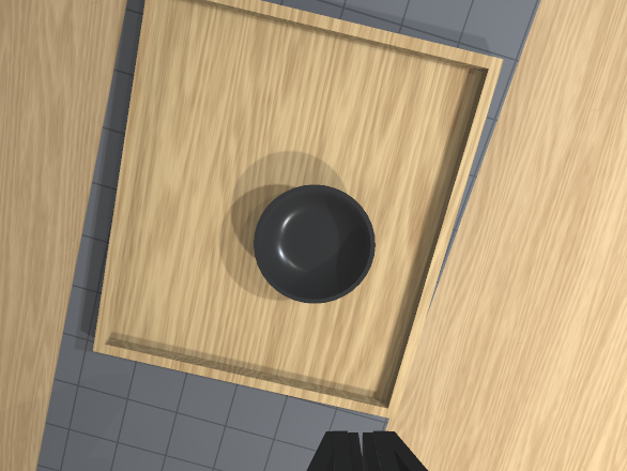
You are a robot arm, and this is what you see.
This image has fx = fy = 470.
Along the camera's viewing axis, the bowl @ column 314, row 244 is 31.4 cm out.
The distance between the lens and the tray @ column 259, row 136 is 30.5 cm.
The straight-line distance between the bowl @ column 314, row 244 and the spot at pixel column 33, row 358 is 22.6 cm.
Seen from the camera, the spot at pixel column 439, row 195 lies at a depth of 31.1 cm.
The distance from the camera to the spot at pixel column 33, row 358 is 34.1 cm.
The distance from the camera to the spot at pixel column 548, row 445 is 35.0 cm.
